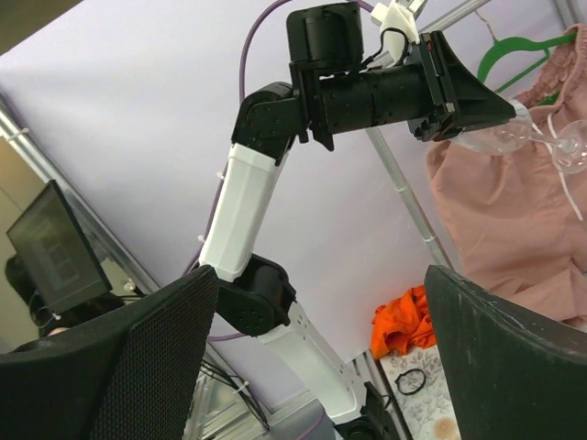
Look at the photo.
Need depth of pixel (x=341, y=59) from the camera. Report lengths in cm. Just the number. 36.9
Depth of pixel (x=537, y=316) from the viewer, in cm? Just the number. 9.0
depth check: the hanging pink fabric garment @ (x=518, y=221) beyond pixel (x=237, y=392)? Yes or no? no
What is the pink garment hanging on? The pink garment is hanging on a green hanger.
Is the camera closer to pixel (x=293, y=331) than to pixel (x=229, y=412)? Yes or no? yes
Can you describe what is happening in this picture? A black and white robot arm holds a clear stemmed glass sideways in its gripper, near a pink garment on a green hanger and a crumpled orange cloth, with the camera's own dark gripper fingers in the foreground.
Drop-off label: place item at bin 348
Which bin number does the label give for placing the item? Bin 348
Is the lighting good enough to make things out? Yes, it's bright enough
